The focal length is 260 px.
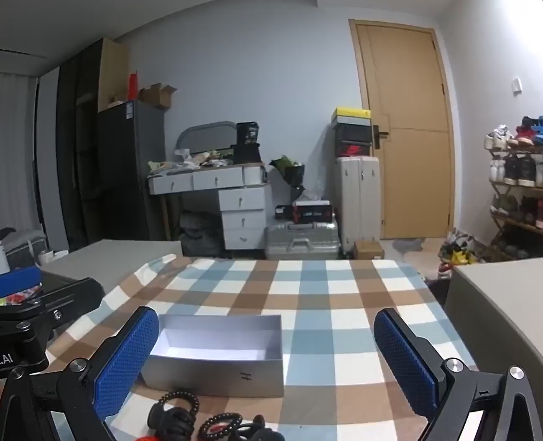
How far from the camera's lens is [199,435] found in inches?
7.37

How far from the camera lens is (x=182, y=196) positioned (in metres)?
2.368

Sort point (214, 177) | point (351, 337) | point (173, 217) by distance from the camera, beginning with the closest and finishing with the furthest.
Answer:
1. point (351, 337)
2. point (214, 177)
3. point (173, 217)

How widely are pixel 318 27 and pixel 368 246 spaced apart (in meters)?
2.038

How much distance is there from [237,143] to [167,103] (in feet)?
3.377

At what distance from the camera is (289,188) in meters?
2.199

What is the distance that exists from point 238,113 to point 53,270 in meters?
2.007

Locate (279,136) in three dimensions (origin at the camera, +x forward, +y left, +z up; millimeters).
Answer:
(2192, -71, 741)

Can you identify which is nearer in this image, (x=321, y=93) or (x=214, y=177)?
(x=214, y=177)

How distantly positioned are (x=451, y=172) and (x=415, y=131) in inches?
20.85

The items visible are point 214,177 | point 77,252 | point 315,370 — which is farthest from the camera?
point 214,177

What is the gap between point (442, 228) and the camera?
2120mm

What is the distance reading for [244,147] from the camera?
6.086 feet

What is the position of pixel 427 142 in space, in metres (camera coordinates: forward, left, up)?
(1.992, -1.441, 0.736)

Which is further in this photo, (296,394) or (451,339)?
(451,339)

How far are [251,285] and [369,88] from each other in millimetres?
2149

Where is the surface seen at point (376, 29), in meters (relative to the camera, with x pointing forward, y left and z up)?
(1.823, -1.007, 1.853)

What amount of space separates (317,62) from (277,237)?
1632 mm

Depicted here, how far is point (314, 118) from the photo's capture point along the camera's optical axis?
2116mm

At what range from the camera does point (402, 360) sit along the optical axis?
76 millimetres

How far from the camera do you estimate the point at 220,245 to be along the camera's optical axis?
2073 mm

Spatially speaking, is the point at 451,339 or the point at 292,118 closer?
the point at 451,339

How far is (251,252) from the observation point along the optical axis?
1996 mm
